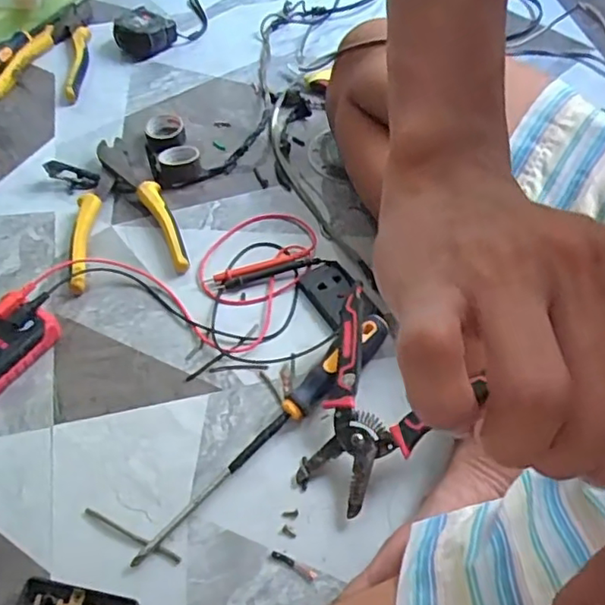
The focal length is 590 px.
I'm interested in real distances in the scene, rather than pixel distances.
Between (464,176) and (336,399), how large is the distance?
258mm

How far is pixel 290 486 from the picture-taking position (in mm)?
435

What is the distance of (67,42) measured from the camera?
2.420 feet

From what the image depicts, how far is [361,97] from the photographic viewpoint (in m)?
0.544

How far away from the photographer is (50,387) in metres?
0.477

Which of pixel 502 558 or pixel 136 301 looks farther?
pixel 136 301

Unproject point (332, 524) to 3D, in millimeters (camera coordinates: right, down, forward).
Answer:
(21, 157, 420)

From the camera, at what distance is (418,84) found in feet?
0.790

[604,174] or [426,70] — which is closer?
[426,70]

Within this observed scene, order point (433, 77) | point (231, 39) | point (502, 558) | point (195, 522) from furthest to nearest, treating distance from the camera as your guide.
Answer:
point (231, 39) > point (195, 522) > point (502, 558) > point (433, 77)

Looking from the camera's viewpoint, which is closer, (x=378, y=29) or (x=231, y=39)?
(x=378, y=29)

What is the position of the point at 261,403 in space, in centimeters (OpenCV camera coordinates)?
(-3.3, 8.1, 47.6)

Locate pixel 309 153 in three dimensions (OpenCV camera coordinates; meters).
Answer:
(0.007, -0.166, 0.661)

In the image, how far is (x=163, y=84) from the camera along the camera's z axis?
0.719 m

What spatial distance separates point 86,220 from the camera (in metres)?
0.565

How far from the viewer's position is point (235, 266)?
0.549 metres

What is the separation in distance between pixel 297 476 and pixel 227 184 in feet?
1.082

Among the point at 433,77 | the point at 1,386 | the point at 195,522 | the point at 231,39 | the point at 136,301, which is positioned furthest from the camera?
the point at 231,39

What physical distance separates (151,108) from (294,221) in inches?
9.65

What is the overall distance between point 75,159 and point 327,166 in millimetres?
267

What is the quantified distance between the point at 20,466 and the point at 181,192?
30.9 cm

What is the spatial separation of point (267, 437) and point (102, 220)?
288mm

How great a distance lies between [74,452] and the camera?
450 millimetres
